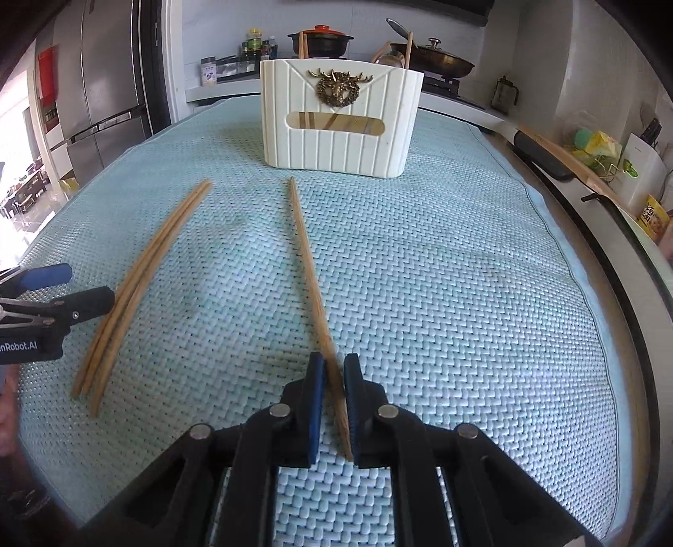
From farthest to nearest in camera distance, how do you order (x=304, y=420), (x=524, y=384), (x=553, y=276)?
1. (x=553, y=276)
2. (x=524, y=384)
3. (x=304, y=420)

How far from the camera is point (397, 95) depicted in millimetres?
195

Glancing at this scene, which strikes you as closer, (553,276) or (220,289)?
(220,289)

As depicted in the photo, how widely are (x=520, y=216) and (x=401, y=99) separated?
0.203 m

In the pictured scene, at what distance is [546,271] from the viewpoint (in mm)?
198

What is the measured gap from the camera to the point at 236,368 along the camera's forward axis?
0.120 metres

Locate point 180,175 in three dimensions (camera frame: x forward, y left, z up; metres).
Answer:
(0.264, 0.192, 0.125)

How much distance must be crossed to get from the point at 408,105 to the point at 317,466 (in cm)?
28.3

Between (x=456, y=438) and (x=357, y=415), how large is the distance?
33mm

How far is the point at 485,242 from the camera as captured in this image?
211 millimetres

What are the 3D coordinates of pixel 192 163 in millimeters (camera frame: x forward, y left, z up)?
(287, 190, 151)

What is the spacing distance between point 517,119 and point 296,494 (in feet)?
4.230

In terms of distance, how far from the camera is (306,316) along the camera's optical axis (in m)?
0.145

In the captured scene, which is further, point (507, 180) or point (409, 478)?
point (507, 180)

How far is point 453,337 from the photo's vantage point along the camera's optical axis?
0.142m

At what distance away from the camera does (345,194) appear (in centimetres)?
23.0

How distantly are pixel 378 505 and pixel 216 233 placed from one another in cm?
20.3

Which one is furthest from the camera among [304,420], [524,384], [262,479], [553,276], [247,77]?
[247,77]

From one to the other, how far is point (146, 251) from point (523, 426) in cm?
29.4

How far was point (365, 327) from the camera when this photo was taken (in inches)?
5.63

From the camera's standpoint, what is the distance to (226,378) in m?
0.115

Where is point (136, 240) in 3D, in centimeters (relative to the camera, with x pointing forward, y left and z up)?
(18.2, 18.1, 3.4)

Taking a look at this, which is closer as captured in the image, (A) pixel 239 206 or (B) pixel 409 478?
(B) pixel 409 478
